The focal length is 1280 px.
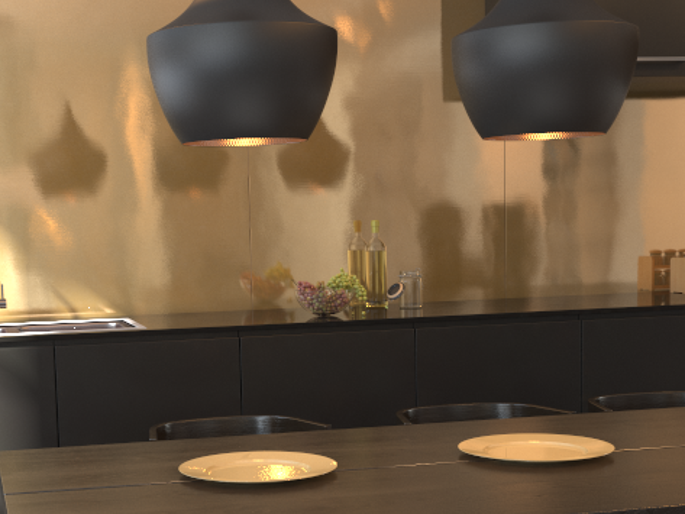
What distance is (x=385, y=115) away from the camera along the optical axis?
17.1ft

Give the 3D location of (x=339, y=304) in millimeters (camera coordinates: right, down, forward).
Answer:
(-12, 172, 4602)

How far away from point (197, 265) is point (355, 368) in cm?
89

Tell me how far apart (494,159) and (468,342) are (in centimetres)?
105

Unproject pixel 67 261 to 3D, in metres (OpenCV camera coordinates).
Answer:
(-1.05, 0.01, 4.85)

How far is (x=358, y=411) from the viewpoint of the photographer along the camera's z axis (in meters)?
4.47

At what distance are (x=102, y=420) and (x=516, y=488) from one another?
1.94 meters

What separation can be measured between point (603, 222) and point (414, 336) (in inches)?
52.7

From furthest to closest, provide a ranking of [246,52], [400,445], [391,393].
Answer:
[391,393]
[400,445]
[246,52]

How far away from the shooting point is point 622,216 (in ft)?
18.1

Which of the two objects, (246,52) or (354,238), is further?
(354,238)

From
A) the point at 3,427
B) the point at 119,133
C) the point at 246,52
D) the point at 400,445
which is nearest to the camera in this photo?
the point at 246,52

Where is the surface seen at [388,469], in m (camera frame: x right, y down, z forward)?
(0.10, 0.48, 2.86)

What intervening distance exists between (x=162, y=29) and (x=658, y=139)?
3349 millimetres

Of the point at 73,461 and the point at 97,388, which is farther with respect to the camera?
the point at 97,388

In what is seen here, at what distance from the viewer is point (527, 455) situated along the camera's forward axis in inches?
118

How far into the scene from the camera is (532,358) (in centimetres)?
465

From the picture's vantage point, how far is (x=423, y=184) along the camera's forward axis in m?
5.26

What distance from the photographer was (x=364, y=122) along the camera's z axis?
5.18 metres

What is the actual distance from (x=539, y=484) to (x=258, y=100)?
982 mm

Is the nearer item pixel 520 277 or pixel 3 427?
pixel 3 427

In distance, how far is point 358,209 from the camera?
17.0 feet

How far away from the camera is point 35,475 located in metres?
2.84
